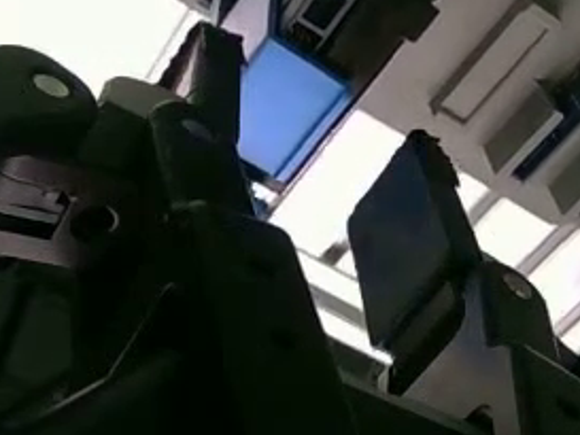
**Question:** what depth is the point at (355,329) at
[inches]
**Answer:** The estimated depth of the point at (355,329) from the camera is 16.5 inches.

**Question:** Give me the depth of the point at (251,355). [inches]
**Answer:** The z-distance from the camera to the point at (251,355) is 3.0 inches.

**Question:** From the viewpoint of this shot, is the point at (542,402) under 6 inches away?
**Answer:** yes

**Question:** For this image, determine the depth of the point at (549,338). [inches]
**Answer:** Seen from the camera, the point at (549,338) lies at a depth of 4.6 inches.

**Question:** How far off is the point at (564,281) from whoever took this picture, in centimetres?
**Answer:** Relative to the camera, the point at (564,281) sits at a depth of 40.6 centimetres.

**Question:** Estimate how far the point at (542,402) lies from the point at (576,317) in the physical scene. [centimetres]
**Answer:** Going straight from the point at (576,317) to the point at (542,402) covers 34.6 centimetres.

